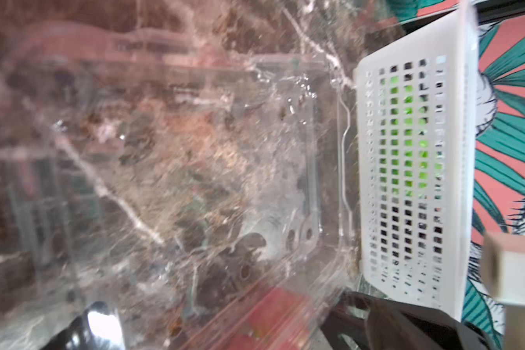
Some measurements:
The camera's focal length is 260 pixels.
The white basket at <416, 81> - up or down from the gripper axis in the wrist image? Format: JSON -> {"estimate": "up"}
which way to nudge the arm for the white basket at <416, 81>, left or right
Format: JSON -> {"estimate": "right"}
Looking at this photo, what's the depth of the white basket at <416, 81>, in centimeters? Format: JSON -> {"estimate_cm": 26.2}
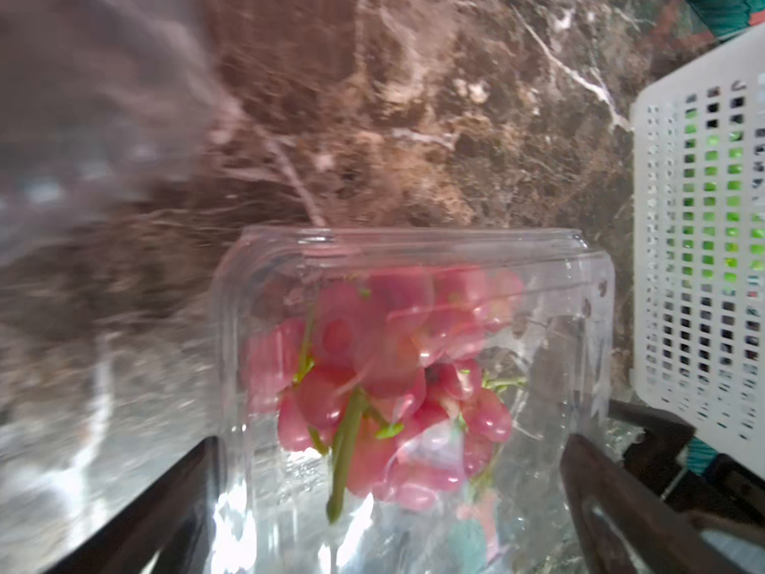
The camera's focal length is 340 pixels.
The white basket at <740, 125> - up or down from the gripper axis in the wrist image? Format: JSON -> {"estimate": "up"}
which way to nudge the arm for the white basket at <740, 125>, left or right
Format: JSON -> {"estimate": "right"}
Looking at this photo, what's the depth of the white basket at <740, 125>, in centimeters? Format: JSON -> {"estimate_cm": 23.5}
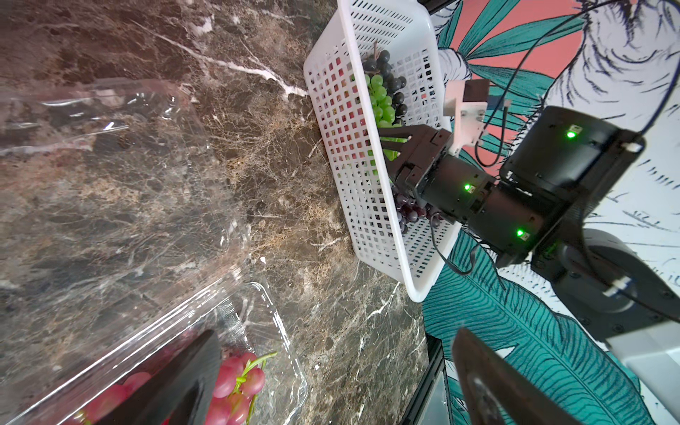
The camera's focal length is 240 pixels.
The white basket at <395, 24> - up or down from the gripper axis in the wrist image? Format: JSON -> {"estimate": "up"}
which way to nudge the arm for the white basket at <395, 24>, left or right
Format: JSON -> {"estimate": "right"}
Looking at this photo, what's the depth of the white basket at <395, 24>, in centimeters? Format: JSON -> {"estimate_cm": 34.4}
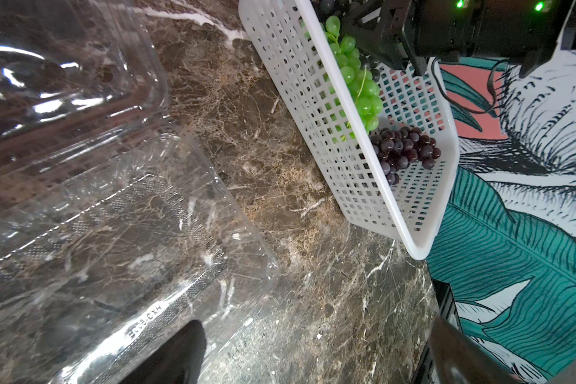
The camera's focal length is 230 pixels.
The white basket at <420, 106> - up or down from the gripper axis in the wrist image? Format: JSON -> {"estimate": "up"}
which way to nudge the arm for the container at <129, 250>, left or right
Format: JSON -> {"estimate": "left"}
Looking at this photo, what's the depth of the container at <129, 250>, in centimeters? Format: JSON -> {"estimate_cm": 16.7}
